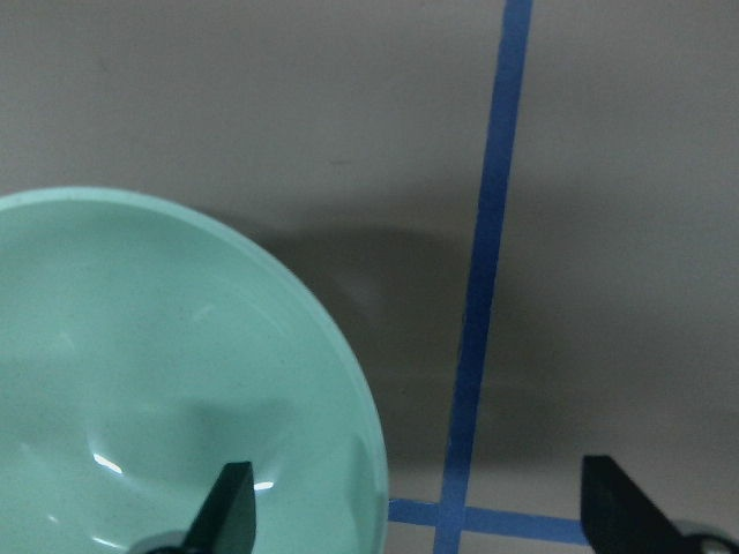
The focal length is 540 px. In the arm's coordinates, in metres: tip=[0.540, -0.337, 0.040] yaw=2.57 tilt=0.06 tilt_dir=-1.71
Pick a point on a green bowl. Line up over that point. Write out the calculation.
Green bowl: at (173, 369)
Spot straight below the gripper: (409, 426)
Gap right in the image: about -0.085 m
Gap up in the image: about 0.025 m
Image right, in the arm's axes = (cos(yaw), sin(yaw)) = (cos(2.57), sin(2.57)) = (-0.841, 0.541)
Image up, in the arm's axes = (-sin(yaw), cos(yaw)) = (-0.541, -0.841)
Move = gap right * image right + gap up * image up = -0.085 * (-0.841, 0.541) + 0.025 * (-0.541, -0.841) = (0.058, -0.067) m
New position = tip + move = (0.540, -0.337) + (0.058, -0.067) = (0.598, -0.404) m
Length of the move = sqrt(0.058^2 + (-0.067)^2) = 0.089 m
Lined up before moving (within 0.02 m)? 0.089 >= 0.02, so no
